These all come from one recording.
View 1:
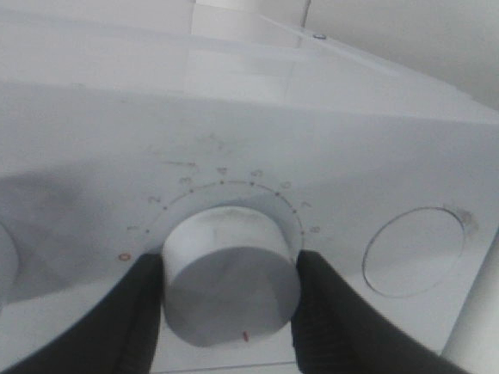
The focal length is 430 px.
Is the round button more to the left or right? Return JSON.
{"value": "right"}
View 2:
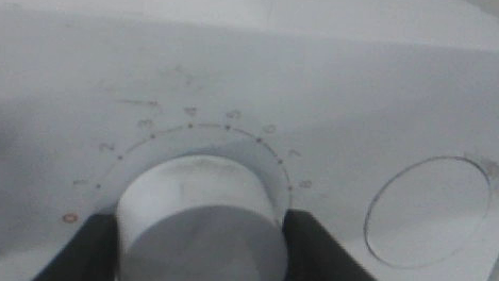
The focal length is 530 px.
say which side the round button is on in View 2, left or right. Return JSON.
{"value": "right"}
